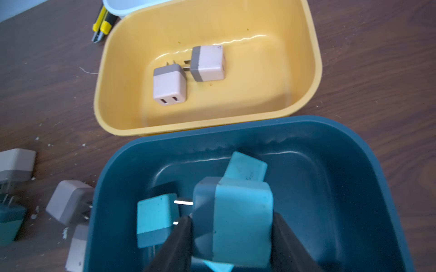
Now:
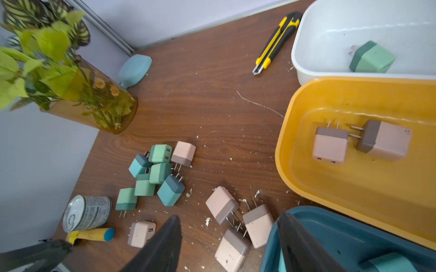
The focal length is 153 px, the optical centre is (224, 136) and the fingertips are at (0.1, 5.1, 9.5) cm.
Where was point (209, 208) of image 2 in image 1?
[52, 213]
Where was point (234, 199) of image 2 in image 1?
[87, 187]
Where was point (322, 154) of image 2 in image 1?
[161, 93]
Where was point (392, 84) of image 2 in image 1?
[189, 3]
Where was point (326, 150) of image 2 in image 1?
[164, 88]
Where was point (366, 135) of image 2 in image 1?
[192, 61]
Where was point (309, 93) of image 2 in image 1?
[133, 36]
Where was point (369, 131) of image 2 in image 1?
[193, 57]
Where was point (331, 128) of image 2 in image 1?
[165, 66]
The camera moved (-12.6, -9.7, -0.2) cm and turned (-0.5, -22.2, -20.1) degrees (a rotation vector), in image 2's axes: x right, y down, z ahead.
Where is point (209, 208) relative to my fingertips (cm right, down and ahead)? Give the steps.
Match in image 1: (52, 213)
Lens distortion: small
Corrected for the turn = (52, 213) rotated by (0.5, 22.2, 20.1) degrees = (139, 153)
Shift in x = 139 - 209 = -70 px
Pixels from centre = 139 - 224 = -85 px
Depth = (focal length * move right - pixels from centre * move ahead) / shift = (153 * (-12.6) - (-85) * (-0.2)) / (-70) = (-1927.8 - 17) / (-70) = -1944.8 / (-70) = 27.8 cm
Right of the camera ~ -2.7 cm
Down from the camera ~ 12.3 cm
Offset = (right, down, depth) - fingertips = (-2.7, 12.3, 27.8) - (0.1, 5.1, 9.5) = (-2.8, 7.2, 18.3) cm
Between the fingers? no
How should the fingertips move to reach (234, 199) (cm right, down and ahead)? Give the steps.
Match in image 1: (87, 187)
Lens distortion: small
Corrected for the turn = (87, 187) rotated by (0.5, 22.2, 20.1) degrees = (162, 144)
Shift in x = 162 - 234 = -72 px
Pixels from centre = 162 - 224 = -62 px
Depth = (focal length * move right - pixels from centre * move ahead) / shift = (153 * (-12.6) - (-62) * (-0.2)) / (-72) = (-1927.8 - 12.4) / (-72) = -1940.2 / (-72) = 26.9 cm
Right of the camera ~ 1.6 cm
Down from the camera ~ 10.3 cm
Offset = (right, down, depth) - fingertips = (1.6, 10.3, 26.9) - (0.1, 5.1, 9.5) = (1.5, 5.2, 17.4) cm
Between the fingers? no
